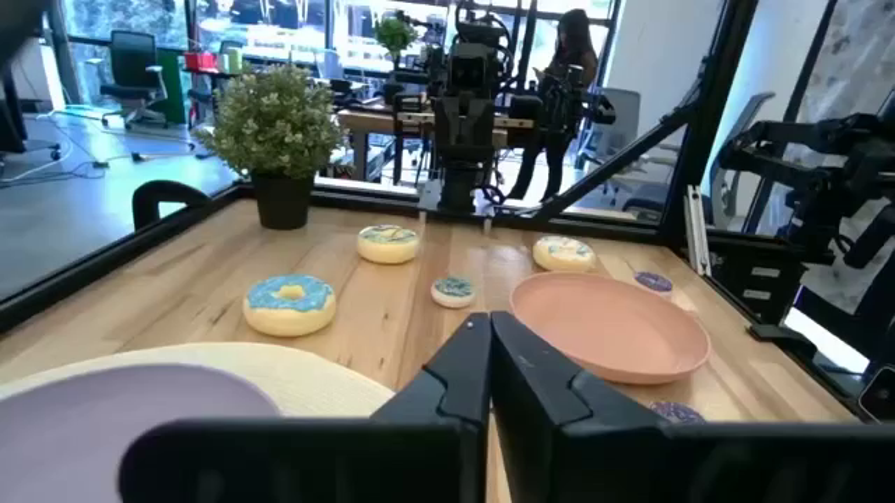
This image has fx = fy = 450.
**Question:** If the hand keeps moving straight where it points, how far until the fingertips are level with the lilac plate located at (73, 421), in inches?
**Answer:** I'd say 4.9 in.

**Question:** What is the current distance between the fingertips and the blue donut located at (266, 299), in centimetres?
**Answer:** The gap is 33.8 cm.

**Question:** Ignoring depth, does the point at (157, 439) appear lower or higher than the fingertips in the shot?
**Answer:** The point at (157, 439) is lower in the shot.

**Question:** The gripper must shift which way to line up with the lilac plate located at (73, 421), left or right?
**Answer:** From what I can see, left.

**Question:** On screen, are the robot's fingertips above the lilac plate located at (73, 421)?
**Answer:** Yes.

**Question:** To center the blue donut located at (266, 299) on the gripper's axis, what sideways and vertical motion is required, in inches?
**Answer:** It's 6.8 in to the left and 4.6 in down in the gripper's frame.

